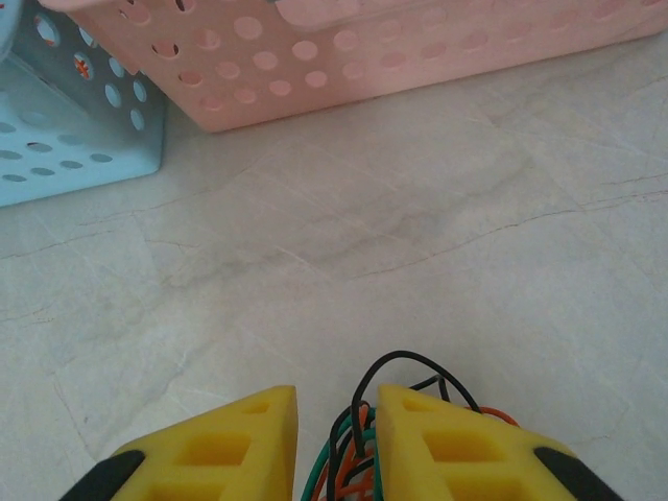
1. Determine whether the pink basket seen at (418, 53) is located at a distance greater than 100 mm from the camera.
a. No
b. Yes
b.
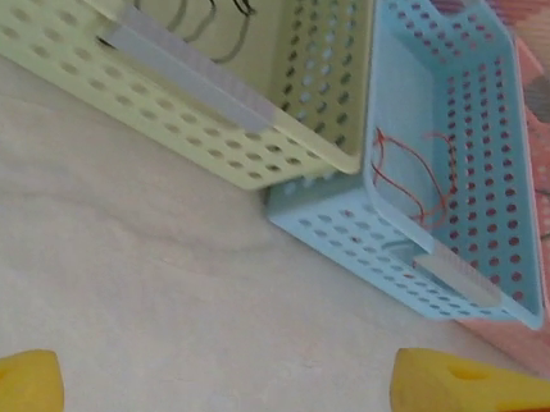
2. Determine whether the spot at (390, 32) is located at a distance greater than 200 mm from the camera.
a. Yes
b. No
a.
